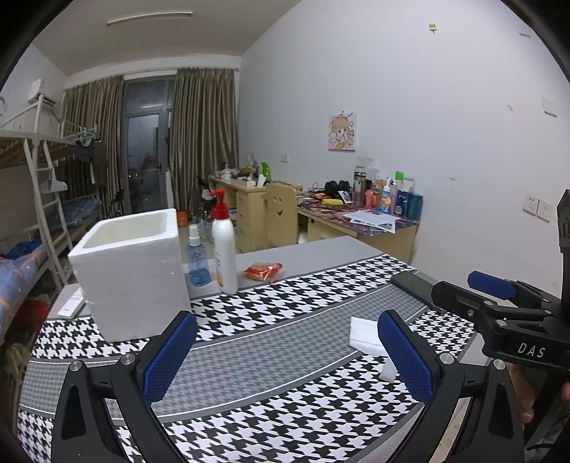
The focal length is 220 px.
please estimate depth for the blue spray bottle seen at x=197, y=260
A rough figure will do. 42 cm
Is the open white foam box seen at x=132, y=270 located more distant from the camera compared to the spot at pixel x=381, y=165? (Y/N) N
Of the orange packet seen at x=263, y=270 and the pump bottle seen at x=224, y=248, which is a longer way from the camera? the orange packet
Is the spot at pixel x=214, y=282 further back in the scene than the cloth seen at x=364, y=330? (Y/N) Y
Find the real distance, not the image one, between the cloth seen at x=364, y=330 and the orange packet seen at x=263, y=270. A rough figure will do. 24 cm
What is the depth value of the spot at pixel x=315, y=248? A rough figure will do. 65 cm
